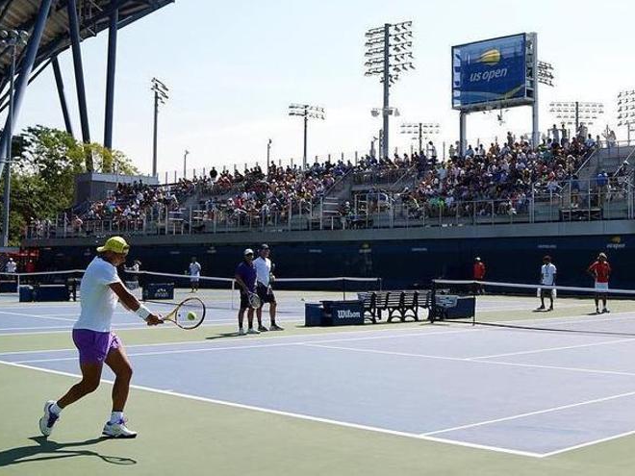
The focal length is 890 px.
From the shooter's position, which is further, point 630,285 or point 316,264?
point 316,264

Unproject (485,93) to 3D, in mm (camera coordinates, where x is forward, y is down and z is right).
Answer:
(55383, -8942, 10399)

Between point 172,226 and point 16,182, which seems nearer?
point 172,226

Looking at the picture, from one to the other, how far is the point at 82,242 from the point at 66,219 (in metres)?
3.58

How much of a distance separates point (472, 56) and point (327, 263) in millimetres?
18813

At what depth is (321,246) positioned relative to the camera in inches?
1821

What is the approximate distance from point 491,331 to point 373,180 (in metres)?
30.5

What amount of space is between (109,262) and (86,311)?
1.58 feet

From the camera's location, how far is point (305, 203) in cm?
4843

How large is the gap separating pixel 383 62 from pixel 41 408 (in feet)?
208

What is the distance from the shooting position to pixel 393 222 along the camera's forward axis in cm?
4394

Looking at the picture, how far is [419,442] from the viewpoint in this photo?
7.81m

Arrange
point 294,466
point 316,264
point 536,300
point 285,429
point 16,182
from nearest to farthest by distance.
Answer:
1. point 294,466
2. point 285,429
3. point 536,300
4. point 316,264
5. point 16,182

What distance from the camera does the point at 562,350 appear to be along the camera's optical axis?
16241 mm

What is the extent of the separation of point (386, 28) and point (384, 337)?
55122mm

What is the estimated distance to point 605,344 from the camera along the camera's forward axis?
17431mm

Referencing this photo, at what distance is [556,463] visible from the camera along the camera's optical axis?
7.02m

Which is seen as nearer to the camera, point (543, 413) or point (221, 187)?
point (543, 413)

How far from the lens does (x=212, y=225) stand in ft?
167

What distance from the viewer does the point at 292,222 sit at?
157 ft

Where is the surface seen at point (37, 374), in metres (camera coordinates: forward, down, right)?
(12.29, 1.89, -3.88)

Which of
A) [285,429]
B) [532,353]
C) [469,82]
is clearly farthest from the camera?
[469,82]

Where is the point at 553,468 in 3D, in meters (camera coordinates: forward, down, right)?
(6.85, 1.77, 1.81)
